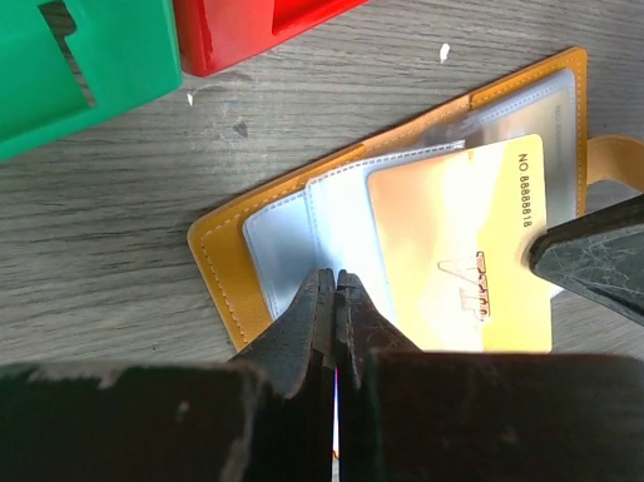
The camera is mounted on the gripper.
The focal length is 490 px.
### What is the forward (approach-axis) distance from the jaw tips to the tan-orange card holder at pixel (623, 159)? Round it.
That'd be 7 centimeters.

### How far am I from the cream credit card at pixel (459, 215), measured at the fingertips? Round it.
Close to 5 centimeters.

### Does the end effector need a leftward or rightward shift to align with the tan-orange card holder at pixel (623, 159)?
Looks like right.

